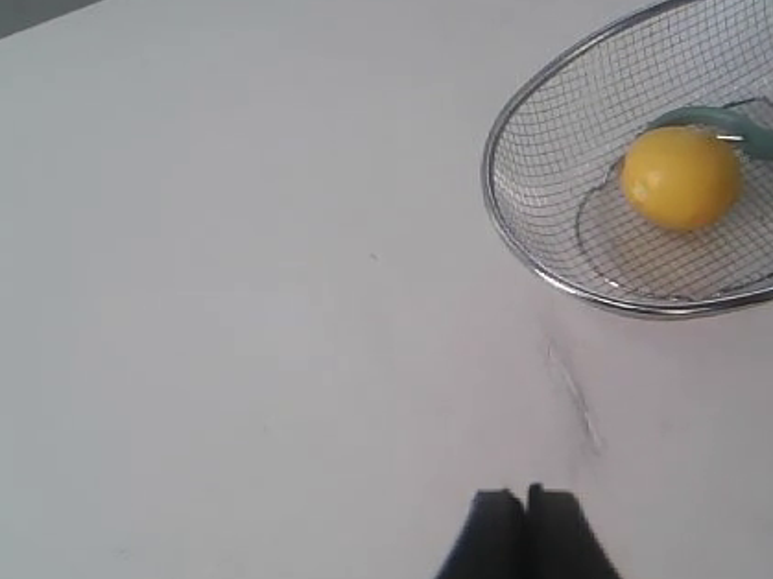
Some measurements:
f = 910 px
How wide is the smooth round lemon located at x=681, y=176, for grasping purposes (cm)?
Approximately 6.4cm.
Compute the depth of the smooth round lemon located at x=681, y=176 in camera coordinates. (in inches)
Its depth is about 18.8in.
